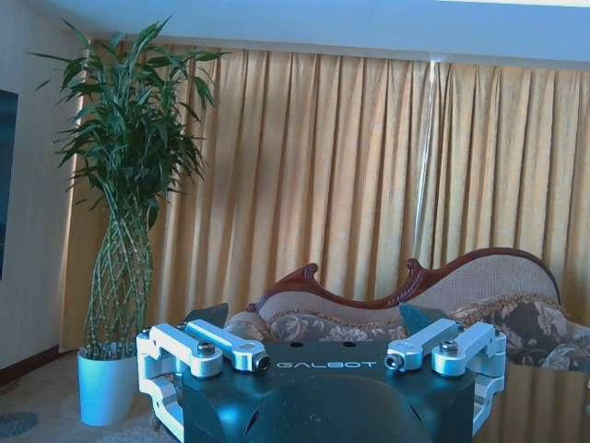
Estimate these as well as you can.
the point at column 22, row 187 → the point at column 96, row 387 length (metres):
1.31
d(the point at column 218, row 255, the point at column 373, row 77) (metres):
1.69
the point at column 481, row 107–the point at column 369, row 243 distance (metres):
1.26
